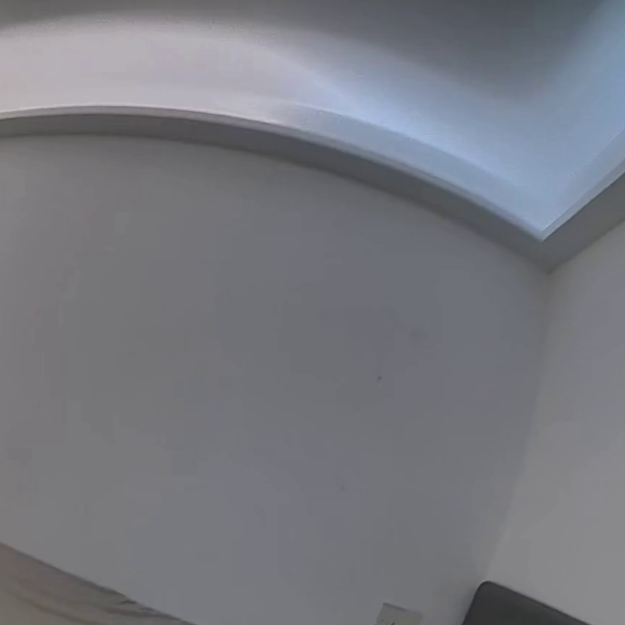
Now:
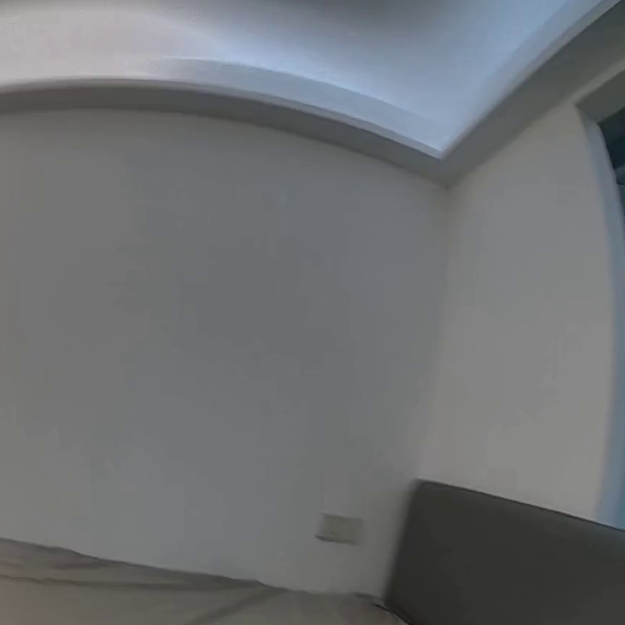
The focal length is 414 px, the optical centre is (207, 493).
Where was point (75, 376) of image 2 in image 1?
[157, 421]
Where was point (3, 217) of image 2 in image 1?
[106, 248]
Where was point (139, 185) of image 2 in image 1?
[246, 237]
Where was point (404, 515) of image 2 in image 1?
[463, 616]
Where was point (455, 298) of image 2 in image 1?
[547, 394]
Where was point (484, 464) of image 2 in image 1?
[555, 575]
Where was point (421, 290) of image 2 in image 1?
[515, 382]
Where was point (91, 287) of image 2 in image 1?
[186, 334]
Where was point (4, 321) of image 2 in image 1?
[93, 353]
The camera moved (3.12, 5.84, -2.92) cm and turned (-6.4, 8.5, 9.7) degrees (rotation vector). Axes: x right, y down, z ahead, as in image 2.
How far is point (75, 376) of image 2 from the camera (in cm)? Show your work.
In image 1: (157, 421)
Lens distortion: too large to triangulate
Depth by eye ≈ 138.1 cm
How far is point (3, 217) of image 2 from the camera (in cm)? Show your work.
In image 1: (106, 248)
Lens distortion: too large to triangulate
Depth by eye ≈ 127.0 cm
